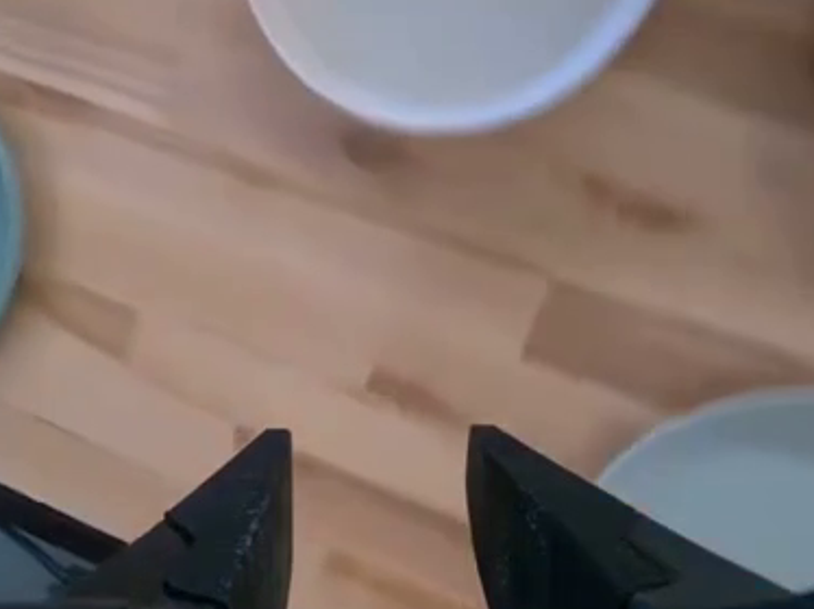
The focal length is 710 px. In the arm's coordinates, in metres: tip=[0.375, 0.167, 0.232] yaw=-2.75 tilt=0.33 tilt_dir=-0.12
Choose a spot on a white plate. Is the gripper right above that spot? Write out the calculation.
White plate: at (812, 479)
Going straight down, the gripper lands at: (479, 284)
Offset right in the image ≈ 0.152 m
Offset up in the image ≈ -0.083 m
Image right, in the arm's axes = (cos(yaw), sin(yaw)) = (cos(-2.75), sin(-2.75)) = (-0.924, -0.382)
Image up, in the arm's axes = (-sin(yaw), cos(yaw)) = (0.382, -0.924)
Move = offset right × image right + offset up × image up = 0.152 × (-0.924, -0.382) + (-0.083) × (0.382, -0.924) = (-0.172, 0.019) m
Goal = tip + move = (0.375, 0.167) + (-0.172, 0.019) = (0.203, 0.186) m
Length of the move = √((-0.172)² + 0.019²) = 0.173 m
Lined up (within 0.02 m)? 0.173 ≥ 0.02, so no
